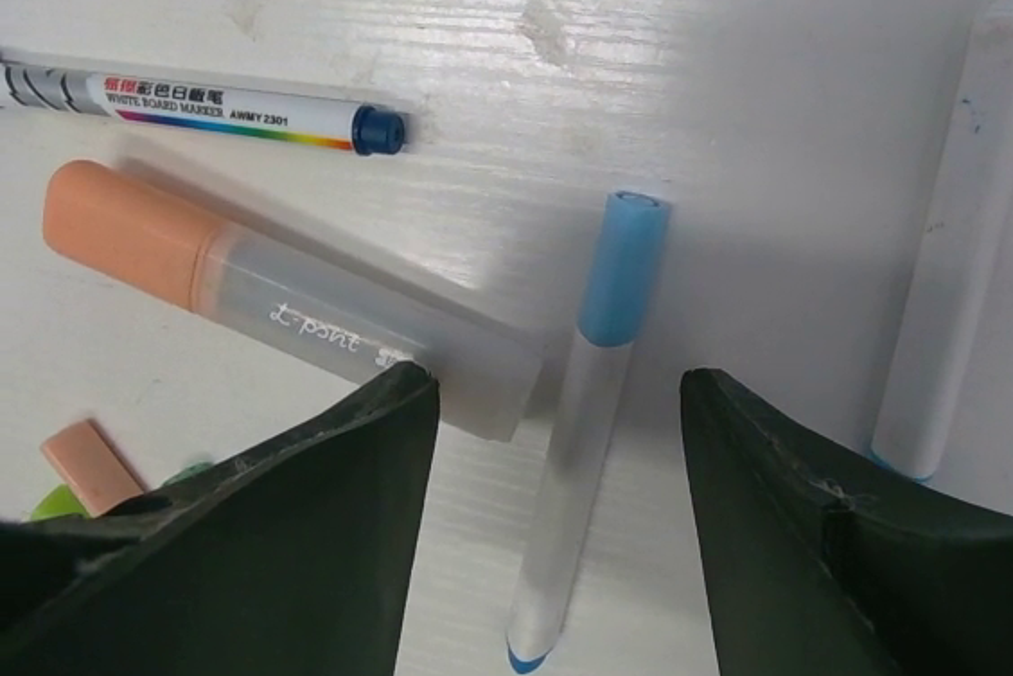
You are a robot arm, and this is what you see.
Would a 30 mm slot accommodate the light-blue-capped pen widthwise?

yes

How far apart, point to point, are the light-blue cap at (618, 270) and the orange cap at (126, 236)? [mm]

~110 mm

